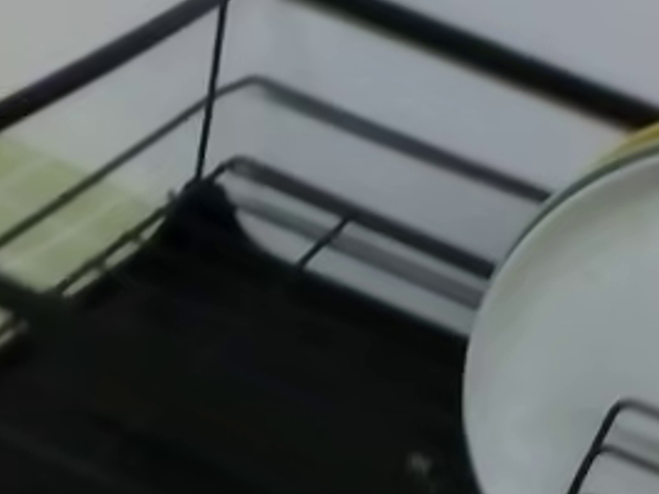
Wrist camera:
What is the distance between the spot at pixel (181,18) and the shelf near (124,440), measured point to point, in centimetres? 17.1
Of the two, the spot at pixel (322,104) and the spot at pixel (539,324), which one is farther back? spot at pixel (322,104)
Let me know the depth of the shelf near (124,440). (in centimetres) 55.0
